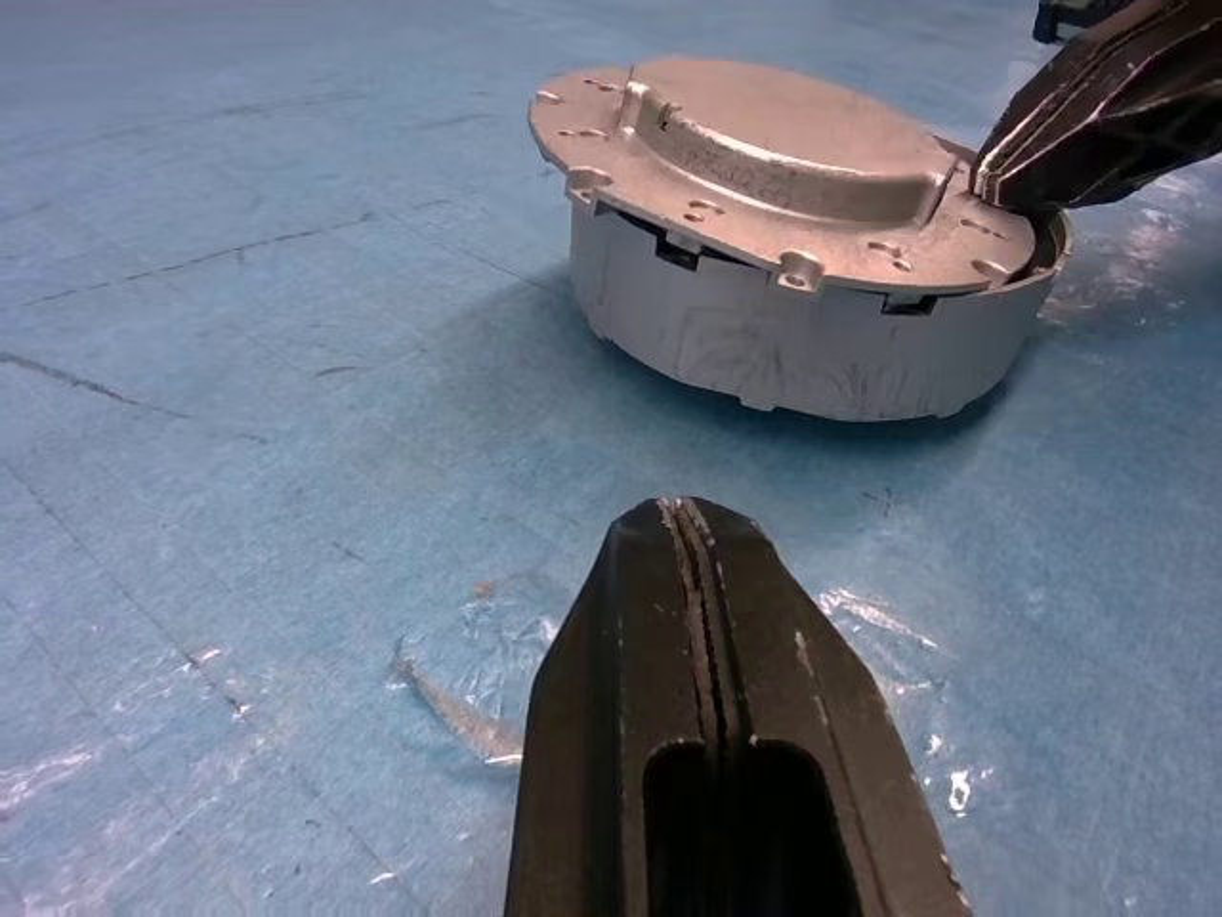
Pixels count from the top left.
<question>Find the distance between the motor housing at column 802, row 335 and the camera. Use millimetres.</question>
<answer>I'd say 126 mm.</answer>
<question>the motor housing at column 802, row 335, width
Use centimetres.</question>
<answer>Close to 9.3 cm.</answer>
